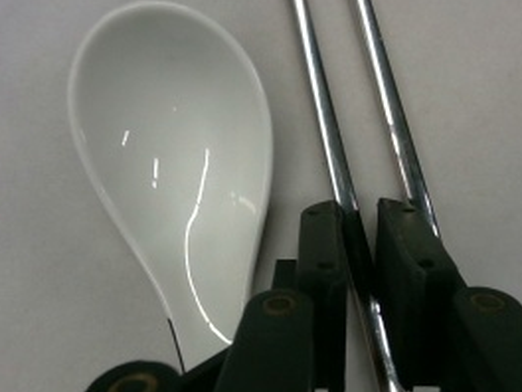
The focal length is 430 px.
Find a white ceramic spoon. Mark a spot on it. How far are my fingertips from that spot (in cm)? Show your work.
Where the fingertips would meet: pixel (358, 234), depth ≈ 11.4 cm
White ceramic spoon: pixel (169, 111), depth ≈ 10.0 cm
Ahead = object depth − fingertip depth = 10.0 − 11.4 = -1.4 cm
Right of the fingertips ≈ -4.5 cm
Down from the fingertips ≈ -2.9 cm
Total distance = √(ahead² + right² + down²) = √((-1.4)² + (-4.5)² + (-2.9)²) = 5.5 cm
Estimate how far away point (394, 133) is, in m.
0.112
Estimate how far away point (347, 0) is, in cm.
11.2
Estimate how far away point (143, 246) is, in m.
0.108
